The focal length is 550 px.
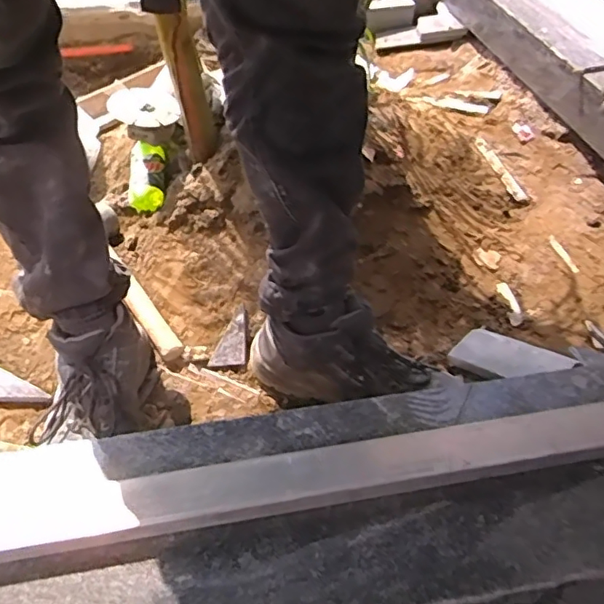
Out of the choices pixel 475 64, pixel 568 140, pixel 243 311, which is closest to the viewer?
pixel 243 311

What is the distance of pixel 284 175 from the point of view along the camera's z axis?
19.54 inches

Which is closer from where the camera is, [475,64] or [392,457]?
[392,457]

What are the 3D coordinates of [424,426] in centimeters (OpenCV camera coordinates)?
(10.3, 10.6, 46.6)

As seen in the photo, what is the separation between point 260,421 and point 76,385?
0.266 meters

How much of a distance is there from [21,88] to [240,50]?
7.19 inches

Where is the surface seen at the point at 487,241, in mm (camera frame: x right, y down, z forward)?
(313, -102, 939)

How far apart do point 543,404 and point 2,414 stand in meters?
0.639

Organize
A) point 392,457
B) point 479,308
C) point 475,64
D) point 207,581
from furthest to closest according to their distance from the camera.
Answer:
point 475,64
point 479,308
point 392,457
point 207,581

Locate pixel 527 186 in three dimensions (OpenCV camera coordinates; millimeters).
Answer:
(423, -216, 1046)

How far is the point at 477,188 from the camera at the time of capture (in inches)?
40.39

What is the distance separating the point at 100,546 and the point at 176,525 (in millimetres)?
58

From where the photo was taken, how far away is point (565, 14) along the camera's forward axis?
1184mm

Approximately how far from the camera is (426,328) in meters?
0.828

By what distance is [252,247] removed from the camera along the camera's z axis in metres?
0.775

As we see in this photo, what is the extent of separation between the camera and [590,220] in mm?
967

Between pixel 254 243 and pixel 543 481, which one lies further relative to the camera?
pixel 254 243

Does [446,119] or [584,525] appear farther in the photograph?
[446,119]

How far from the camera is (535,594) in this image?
1.393 feet

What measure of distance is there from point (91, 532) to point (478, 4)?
138.4 centimetres

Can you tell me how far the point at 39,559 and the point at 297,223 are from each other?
1.162ft

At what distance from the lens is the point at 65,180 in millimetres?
508

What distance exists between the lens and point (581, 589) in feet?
1.431
